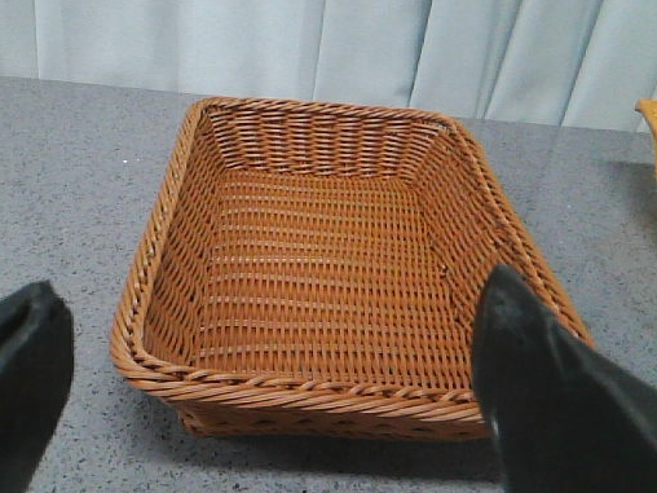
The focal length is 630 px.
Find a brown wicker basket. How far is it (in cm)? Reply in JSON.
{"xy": [323, 241], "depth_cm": 48.0}
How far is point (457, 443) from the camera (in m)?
0.344
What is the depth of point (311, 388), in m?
0.281
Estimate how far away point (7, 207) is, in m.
0.497
